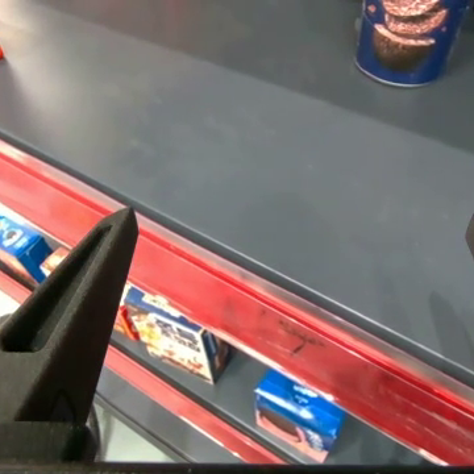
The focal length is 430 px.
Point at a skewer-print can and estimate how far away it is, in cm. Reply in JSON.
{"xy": [410, 28], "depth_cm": 24.9}
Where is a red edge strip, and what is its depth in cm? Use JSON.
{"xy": [379, 383], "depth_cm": 18.3}
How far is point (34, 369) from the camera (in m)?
0.072
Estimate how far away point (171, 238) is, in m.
0.217
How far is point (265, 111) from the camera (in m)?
0.269
